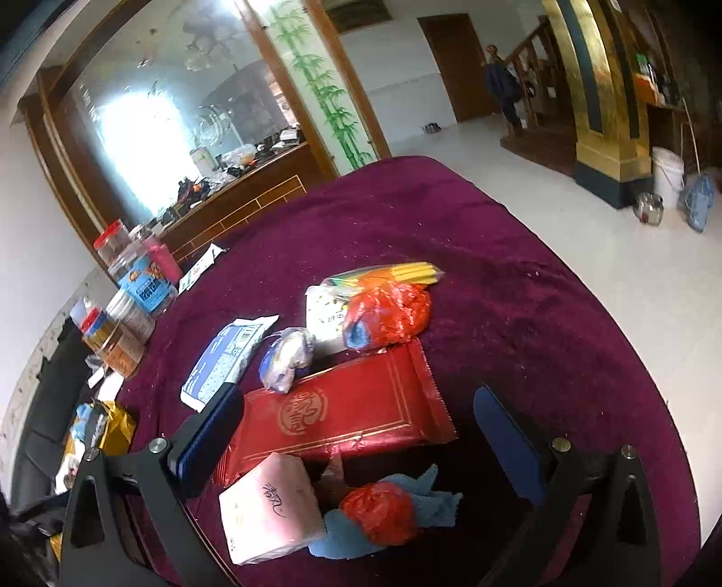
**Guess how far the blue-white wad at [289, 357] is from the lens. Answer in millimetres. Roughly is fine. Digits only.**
181

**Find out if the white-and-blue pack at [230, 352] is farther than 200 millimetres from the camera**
Yes

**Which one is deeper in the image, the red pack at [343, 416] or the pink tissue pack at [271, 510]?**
red pack

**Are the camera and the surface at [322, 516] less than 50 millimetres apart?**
No

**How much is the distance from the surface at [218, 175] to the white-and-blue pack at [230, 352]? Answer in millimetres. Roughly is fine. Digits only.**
1128

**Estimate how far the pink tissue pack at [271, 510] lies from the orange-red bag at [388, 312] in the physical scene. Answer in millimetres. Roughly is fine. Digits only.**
143

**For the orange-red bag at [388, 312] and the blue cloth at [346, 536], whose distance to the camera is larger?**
orange-red bag

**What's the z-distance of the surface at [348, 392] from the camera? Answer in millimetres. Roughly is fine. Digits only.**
173

